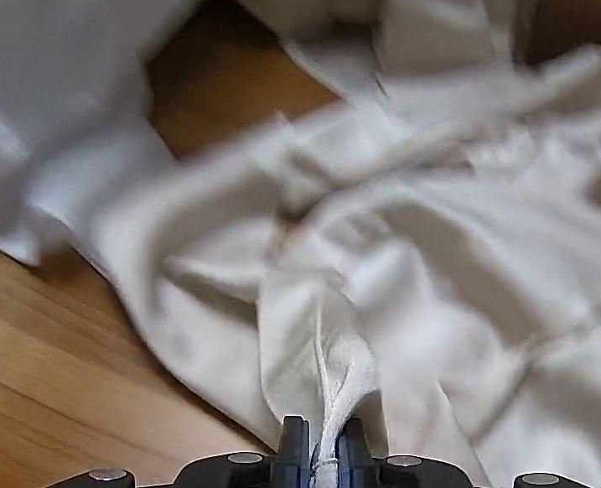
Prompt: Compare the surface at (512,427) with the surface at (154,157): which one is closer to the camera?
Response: The surface at (512,427) is closest.

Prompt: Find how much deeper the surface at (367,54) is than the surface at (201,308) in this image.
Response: Something like 152 millimetres.

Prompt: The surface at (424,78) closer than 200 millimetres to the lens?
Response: No

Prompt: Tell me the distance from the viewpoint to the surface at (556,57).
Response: I'd say 435 millimetres.

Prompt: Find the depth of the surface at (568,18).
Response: I'd estimate 414 millimetres.

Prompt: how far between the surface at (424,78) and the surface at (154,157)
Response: Roughly 172 millimetres in a straight line.

